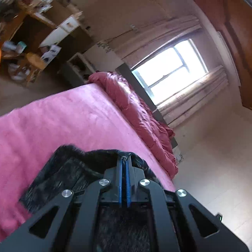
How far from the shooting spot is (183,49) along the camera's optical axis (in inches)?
67.92

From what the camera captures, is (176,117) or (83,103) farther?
(176,117)

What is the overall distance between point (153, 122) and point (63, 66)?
1507 millimetres

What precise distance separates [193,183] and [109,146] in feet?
8.53

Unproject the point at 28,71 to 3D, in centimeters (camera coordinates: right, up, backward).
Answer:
(-77.7, 45.1, -64.4)

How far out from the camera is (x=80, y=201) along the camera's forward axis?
62mm

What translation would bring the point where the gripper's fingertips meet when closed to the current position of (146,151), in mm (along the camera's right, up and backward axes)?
(169, -172, -830)

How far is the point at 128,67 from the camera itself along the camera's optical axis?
1.67 metres

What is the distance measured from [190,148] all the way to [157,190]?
3158mm

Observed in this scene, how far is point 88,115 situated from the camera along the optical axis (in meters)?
0.42

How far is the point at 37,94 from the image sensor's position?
80.1cm

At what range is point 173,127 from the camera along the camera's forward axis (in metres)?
2.41

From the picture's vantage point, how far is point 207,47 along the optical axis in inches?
63.88

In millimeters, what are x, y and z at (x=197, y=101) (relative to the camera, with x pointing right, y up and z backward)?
(1417, 482, -2040)

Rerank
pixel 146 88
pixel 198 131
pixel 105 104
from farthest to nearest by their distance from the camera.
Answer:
pixel 198 131 → pixel 146 88 → pixel 105 104

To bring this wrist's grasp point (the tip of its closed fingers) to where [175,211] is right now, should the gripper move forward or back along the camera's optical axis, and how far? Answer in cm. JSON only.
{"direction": "back", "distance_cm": 7.1}

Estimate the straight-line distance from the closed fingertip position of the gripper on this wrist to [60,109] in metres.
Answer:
0.25

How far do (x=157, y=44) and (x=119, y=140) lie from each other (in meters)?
1.81

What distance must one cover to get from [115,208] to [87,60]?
1.79 m

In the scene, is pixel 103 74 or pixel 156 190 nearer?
pixel 156 190

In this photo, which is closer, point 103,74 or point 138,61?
point 103,74

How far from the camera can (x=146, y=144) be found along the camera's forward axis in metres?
1.25

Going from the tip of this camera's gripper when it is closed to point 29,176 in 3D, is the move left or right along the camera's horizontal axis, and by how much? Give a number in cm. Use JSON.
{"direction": "left", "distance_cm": 12.8}

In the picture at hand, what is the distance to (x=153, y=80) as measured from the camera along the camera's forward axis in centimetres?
197.7

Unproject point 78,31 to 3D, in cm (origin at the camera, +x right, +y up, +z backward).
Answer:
(-61.6, 128.5, -113.4)

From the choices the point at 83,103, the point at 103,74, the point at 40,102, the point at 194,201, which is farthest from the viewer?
the point at 103,74

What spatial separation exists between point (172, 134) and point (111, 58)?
5.207 ft
